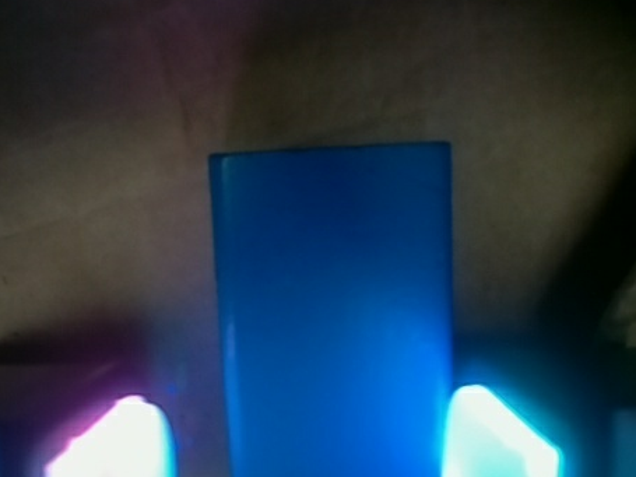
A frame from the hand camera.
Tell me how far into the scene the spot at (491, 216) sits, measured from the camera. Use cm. 8.0 centimetres
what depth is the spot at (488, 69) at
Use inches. 3.1 inches
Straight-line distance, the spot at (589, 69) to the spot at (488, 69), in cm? 1.9 centimetres
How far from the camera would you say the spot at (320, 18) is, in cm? 7.6 centimetres
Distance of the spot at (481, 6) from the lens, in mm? 78 millimetres
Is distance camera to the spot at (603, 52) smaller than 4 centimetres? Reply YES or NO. NO
